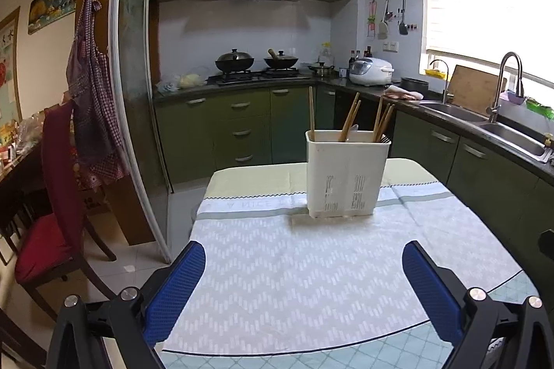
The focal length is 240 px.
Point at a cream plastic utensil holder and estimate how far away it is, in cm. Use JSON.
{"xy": [345, 172], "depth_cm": 40.9}
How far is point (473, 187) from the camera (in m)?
0.832
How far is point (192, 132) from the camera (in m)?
1.607
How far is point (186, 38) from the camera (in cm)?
166.5
